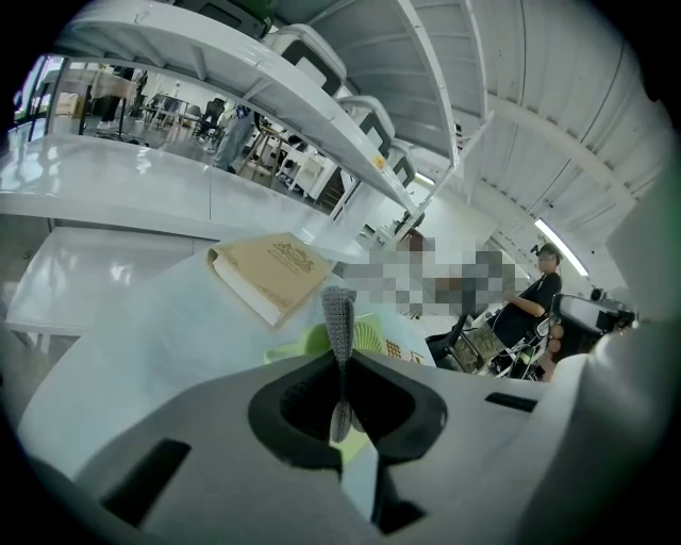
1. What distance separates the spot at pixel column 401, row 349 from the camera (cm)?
34.2cm
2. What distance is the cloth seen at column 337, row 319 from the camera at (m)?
0.094m
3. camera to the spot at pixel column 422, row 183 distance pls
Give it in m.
4.032m
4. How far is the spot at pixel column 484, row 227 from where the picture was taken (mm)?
3269mm
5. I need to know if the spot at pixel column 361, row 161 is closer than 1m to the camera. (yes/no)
yes
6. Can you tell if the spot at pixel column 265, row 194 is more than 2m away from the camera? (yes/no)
no
